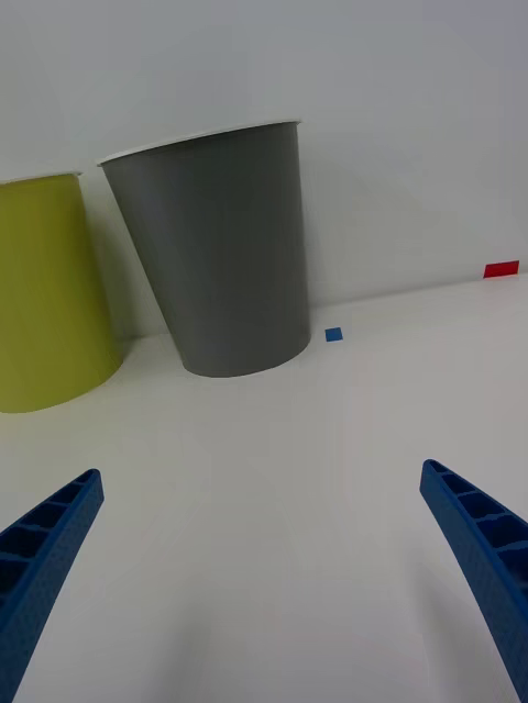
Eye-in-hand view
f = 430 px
Q: Report the depth value at the gray bin near (226, 254). Answer in inches. Just the number.
A: 15.7
Q: Could you check if the light green bin near (45, 298) is closer to the camera than 30 inches?
A: yes
Q: If I drew a straight line from the light green bin near (45, 298) to the gray bin near (226, 254), how long would it be (inches)? Just the number.
A: 7.7
Q: The surface at (318, 681) — depth (inches)? Just the number.
A: 7.1
Q: For this image, is the surface at (50, 669) less than 5 inches away from the camera?
A: no
Q: depth from camera for the surface at (132, 506)
Answer in inches. Just the number.
A: 11.9
